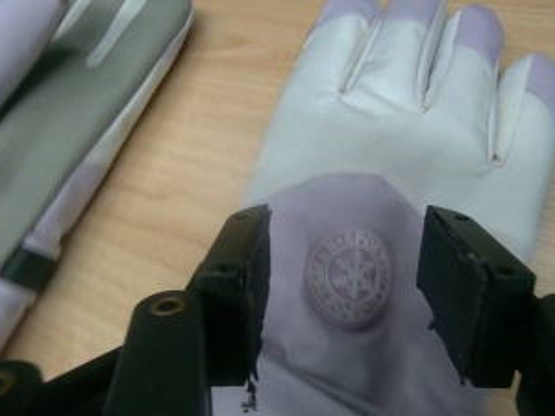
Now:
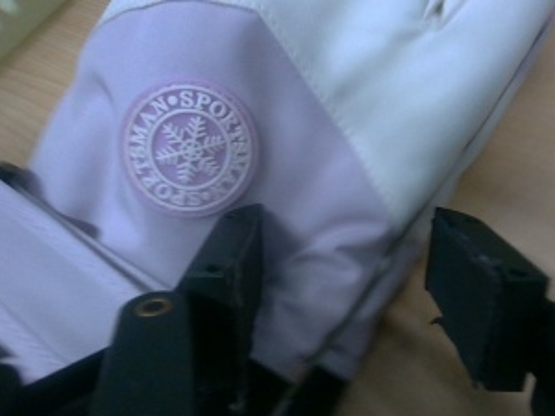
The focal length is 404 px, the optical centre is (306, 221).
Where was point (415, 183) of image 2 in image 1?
[74, 130]
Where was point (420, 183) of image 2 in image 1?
[78, 130]
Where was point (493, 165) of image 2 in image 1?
[157, 114]
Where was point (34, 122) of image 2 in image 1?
out of view
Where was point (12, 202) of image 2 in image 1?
out of view
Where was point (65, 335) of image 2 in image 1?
out of view
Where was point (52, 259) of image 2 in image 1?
out of view
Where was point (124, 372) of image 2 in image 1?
on the gripper
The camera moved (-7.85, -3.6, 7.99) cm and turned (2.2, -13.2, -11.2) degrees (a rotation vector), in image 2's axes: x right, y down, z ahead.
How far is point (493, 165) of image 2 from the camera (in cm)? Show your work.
In image 1: (157, 114)
Lens distortion: small
Corrected for the turn = (157, 114) rotated by (-2.2, 13.2, 11.2) degrees = (277, 119)
Shift in x = 277 - 493 = -216 px
Pixels from centre = 277 - 306 = -29 px
Depth = (focal length * move right - pixels from centre * move ahead) / shift = (404 * (-7.85) - (-29) * 7.99) / (-216) = (-3171.4 - (-231.71)) / (-216) = -2939.69 / (-216) = 13.6 cm
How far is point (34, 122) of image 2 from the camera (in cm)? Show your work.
In image 1: out of view, so can't triangulate
Depth by eye ~ 21.2 cm
